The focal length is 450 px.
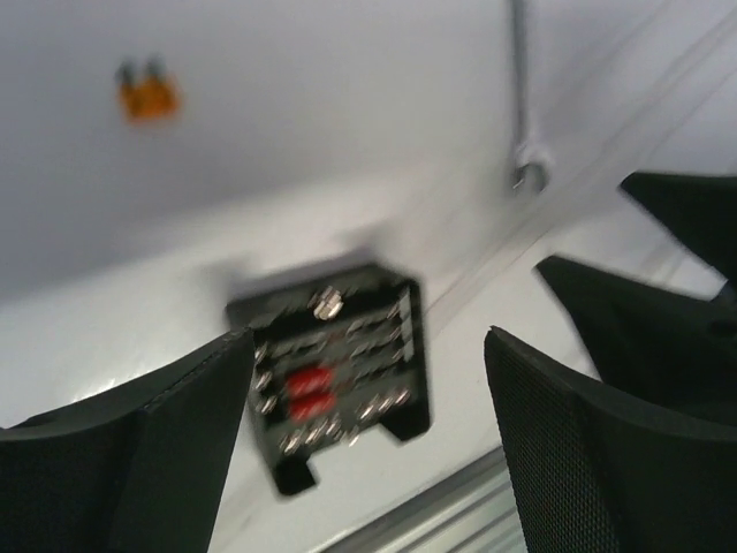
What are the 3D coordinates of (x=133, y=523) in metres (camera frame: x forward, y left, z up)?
(0.077, 0.041, -0.042)

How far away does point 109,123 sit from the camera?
0.532 feet

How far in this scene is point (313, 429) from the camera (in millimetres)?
203

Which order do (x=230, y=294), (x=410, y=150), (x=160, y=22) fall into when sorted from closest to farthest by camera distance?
(x=160, y=22) < (x=230, y=294) < (x=410, y=150)

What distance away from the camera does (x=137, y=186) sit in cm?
17.2

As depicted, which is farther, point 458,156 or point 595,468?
point 458,156

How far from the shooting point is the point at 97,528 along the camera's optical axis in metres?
0.07

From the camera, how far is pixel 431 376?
0.893 feet

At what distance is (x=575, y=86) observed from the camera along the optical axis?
0.889 feet

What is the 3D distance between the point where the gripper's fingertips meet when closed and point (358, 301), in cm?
5.6

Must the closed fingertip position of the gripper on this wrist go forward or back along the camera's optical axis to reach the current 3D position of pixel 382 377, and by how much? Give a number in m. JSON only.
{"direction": "forward", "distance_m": 0.069}

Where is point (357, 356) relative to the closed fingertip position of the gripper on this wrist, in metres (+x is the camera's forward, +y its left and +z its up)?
(0.059, -0.001, -0.018)

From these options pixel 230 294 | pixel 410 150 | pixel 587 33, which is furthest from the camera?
pixel 587 33

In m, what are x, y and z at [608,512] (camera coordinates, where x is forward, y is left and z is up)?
(0.071, -0.039, -0.037)

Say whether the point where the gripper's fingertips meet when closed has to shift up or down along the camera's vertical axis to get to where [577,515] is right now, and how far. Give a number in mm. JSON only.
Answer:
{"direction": "down", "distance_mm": 26}

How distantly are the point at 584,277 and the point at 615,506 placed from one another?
5.69 inches

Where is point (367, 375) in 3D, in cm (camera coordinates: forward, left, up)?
(21.4, 0.0, -4.6)

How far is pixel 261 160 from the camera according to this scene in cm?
19.2

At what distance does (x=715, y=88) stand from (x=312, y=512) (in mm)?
421

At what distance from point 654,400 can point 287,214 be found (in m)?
0.18

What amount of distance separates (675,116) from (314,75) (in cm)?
28.6

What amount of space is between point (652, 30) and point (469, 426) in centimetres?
28.8

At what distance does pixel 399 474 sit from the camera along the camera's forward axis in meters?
0.28

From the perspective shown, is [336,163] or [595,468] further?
[336,163]

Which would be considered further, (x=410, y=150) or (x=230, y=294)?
(x=410, y=150)

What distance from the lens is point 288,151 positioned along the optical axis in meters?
0.20

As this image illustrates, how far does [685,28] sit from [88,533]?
0.41m
